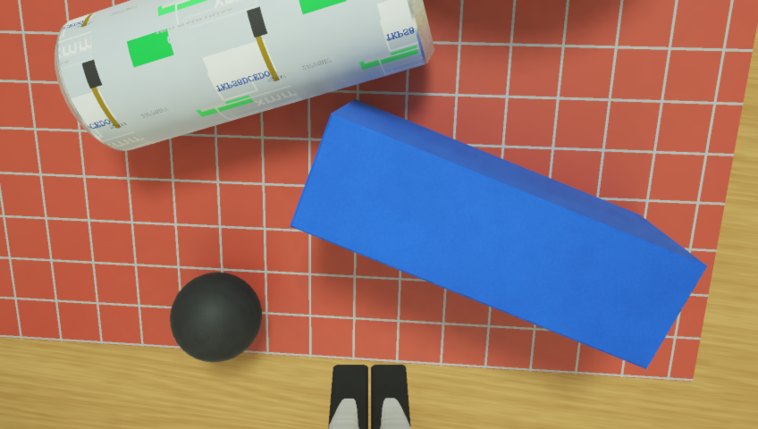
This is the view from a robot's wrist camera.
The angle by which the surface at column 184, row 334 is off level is 23 degrees.
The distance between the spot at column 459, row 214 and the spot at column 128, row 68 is 0.126 m.
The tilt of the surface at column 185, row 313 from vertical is 55 degrees.
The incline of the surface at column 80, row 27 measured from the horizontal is 50 degrees.
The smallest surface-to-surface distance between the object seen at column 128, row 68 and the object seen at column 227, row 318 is 0.061 m.
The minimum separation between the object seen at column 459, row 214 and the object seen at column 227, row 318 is 0.053 m.
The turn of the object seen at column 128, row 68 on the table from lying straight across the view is 16 degrees.
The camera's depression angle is 74 degrees.
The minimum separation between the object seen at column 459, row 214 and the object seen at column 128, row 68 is 0.006 m.
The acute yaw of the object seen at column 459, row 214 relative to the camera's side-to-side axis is 21 degrees.
